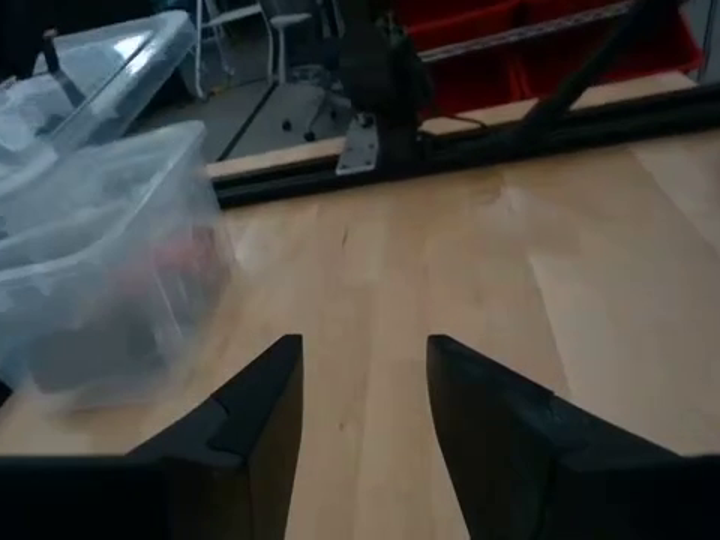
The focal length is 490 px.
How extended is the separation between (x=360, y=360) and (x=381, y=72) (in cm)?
32.7

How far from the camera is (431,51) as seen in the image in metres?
1.75

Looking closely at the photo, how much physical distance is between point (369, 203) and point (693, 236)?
309mm

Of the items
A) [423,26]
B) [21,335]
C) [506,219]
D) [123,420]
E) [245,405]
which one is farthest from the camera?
[423,26]

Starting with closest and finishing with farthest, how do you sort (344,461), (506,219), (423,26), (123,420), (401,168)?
1. (344,461)
2. (123,420)
3. (506,219)
4. (401,168)
5. (423,26)

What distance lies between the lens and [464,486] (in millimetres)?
87

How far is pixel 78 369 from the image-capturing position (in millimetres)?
370

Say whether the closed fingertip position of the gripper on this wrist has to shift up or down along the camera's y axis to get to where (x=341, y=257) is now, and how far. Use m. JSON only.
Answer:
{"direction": "up", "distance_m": 0.033}

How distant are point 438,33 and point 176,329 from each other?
1635 mm

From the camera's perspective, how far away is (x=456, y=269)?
1.436ft

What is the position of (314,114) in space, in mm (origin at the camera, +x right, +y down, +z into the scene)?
(-324, -1075, 3356)

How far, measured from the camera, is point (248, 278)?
1.643 feet

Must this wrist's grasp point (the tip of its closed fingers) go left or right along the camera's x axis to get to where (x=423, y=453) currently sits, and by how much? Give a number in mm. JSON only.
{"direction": "right", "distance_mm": 37}

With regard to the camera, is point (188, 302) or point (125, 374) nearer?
point (125, 374)

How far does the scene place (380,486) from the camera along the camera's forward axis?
0.29 m

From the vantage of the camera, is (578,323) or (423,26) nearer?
(578,323)

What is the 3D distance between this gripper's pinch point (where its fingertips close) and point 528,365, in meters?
0.26

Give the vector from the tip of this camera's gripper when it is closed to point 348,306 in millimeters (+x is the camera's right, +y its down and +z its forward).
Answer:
(-12, 12, 319)

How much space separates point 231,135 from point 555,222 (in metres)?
3.21

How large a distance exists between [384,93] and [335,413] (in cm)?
36.8

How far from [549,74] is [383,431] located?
1828 mm

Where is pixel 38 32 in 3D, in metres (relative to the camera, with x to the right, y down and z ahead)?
(-0.199, -0.147, 0.284)

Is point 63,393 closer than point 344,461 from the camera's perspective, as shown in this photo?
No

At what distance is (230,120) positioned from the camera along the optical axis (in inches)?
143.91

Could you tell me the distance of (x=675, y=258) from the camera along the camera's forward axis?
391 millimetres

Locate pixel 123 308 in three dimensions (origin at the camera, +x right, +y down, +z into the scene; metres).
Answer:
(-0.173, 0.028, 0.341)

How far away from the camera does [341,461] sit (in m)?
0.31
